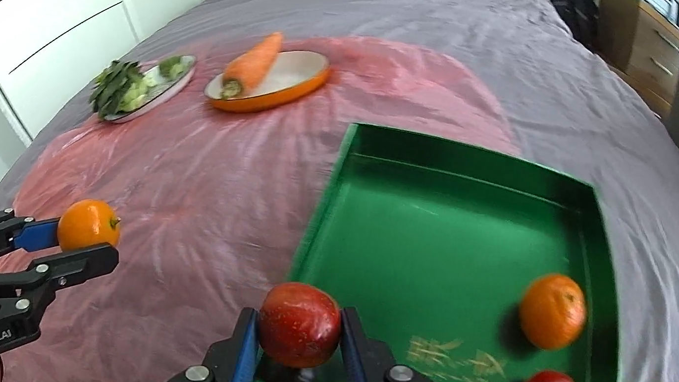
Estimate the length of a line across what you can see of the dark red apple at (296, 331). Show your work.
True size ~ 3.2 cm
Opposite edges: (289, 367), (307, 284)
Size in pixels = sqrt((307 - 289)**2 + (367 - 284)**2) = 85 px
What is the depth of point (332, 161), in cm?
24.3
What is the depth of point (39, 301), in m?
0.091
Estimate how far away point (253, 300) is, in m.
0.184
